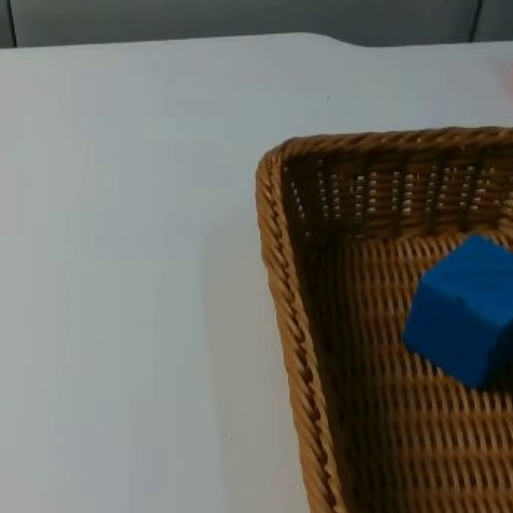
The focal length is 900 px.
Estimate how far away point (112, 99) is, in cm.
70.5
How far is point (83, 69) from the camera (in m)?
0.733
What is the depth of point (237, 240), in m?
0.592
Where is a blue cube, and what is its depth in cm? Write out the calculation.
Location: (476, 309)
Edge pixels: (439, 366), (509, 252)
Apparent span = √((509 − 439)² + (366 − 252)²) = 134 px
True span ≈ 7.0 cm
Distance from the camera = focal length × true span / apparent span = 900 × 7.0 / 134 = 47.0 cm
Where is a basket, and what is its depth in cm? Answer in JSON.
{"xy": [296, 338], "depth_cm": 44.8}
